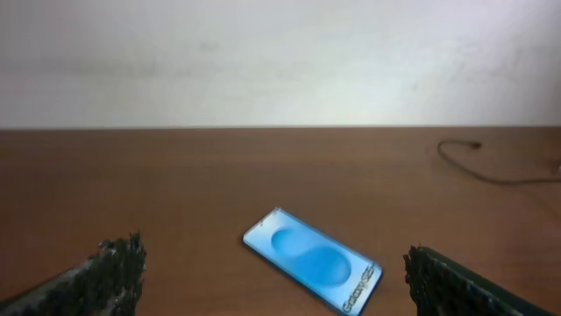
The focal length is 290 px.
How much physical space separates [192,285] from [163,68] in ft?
1.400

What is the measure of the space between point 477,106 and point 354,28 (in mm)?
382

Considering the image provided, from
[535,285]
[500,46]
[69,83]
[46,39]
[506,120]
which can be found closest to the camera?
[535,285]

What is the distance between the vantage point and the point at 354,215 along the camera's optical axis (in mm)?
407

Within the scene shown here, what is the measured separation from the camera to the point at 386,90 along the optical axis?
25.16 inches

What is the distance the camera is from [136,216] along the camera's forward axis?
381 mm

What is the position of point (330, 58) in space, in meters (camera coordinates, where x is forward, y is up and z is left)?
(0.587, 0.207, -0.103)

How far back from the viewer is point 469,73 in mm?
642

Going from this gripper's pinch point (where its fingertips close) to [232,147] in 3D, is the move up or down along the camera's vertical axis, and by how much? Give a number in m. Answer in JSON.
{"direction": "up", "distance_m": 0.056}

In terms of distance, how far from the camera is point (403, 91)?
64.6cm

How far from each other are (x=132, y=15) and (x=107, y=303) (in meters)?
0.560

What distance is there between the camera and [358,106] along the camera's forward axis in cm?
65.0

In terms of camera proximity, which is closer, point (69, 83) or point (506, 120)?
point (69, 83)

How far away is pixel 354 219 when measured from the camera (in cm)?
40.1

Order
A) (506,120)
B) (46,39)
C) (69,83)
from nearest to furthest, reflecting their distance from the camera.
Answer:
(46,39) → (69,83) → (506,120)

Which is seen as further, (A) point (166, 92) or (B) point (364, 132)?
(B) point (364, 132)

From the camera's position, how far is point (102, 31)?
0.511 metres

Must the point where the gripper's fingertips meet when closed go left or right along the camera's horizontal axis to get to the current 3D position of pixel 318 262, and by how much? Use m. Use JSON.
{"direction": "right", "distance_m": 0.044}

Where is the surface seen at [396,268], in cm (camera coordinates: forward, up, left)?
(33.1, -12.8, -13.5)

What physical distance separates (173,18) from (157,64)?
0.092 meters

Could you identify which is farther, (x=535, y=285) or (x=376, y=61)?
(x=376, y=61)

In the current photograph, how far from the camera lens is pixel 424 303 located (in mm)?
87

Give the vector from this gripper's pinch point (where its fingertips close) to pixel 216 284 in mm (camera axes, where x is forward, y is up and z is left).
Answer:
(206, -100, 68)

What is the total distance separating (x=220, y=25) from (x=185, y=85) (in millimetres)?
139

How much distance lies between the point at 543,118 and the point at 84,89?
3.559ft

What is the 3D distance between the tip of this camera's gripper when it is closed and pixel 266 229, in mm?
277

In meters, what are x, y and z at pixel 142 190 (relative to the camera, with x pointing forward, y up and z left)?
(0.430, -0.049, 0.210)
